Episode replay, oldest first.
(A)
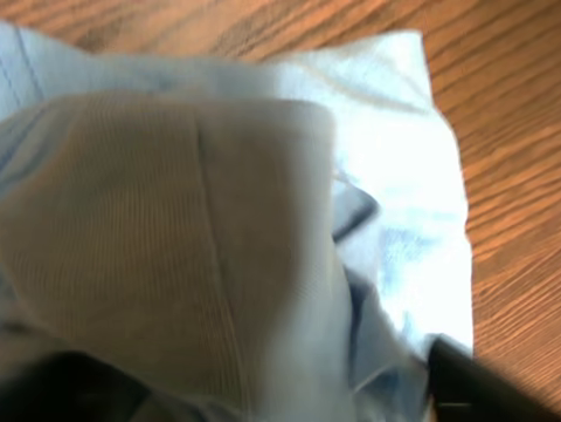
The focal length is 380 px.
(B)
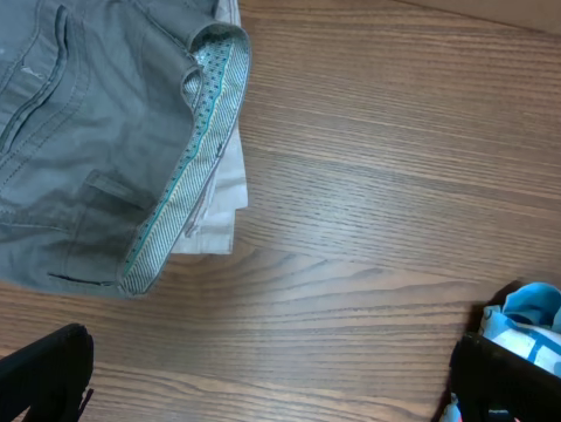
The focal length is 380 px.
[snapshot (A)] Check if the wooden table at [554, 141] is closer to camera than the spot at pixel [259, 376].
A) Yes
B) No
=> B
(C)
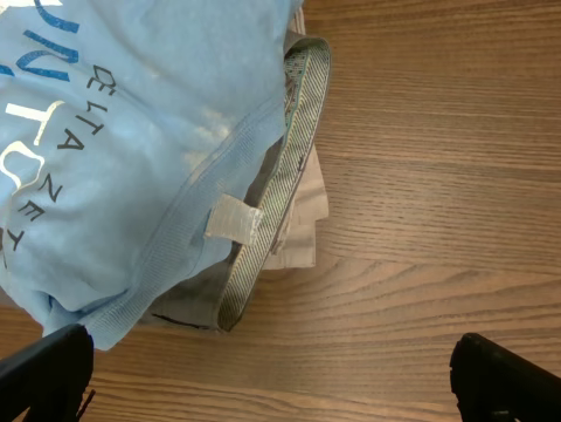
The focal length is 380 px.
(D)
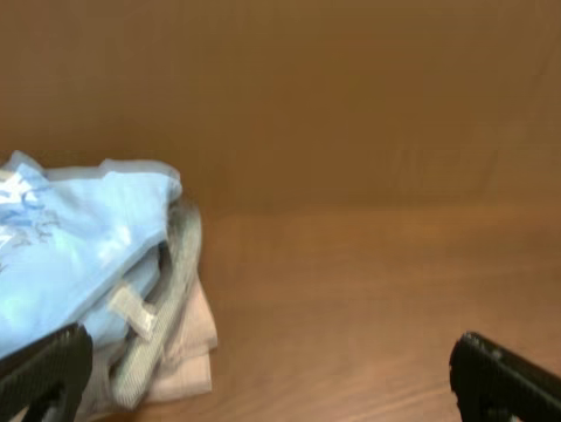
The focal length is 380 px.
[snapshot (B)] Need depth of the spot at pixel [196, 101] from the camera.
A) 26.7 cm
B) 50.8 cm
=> A
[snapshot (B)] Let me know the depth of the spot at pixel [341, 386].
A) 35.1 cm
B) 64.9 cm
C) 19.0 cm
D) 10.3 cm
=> A
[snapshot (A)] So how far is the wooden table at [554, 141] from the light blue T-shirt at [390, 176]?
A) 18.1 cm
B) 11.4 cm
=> B
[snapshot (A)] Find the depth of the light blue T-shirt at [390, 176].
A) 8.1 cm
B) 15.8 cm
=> B
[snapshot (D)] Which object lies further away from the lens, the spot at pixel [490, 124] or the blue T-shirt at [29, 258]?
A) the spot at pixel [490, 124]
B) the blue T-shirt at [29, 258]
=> A
